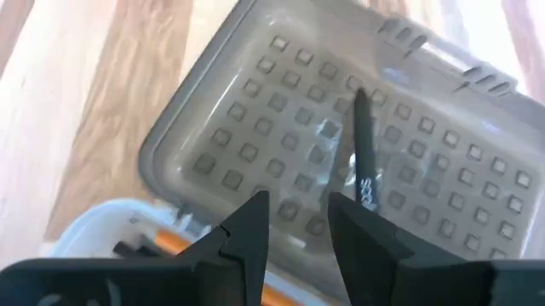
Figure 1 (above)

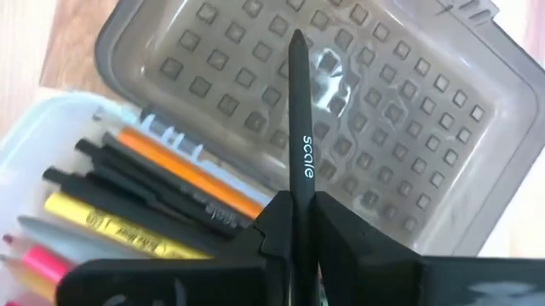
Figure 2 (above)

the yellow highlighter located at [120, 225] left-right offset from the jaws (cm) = 8.1 to the left
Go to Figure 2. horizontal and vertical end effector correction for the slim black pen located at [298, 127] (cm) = 0.1 to the left and 2.9 up
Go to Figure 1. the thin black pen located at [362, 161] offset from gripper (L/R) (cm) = 3.9 to the right
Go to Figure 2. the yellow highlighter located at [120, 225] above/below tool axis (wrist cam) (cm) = 1.9 down
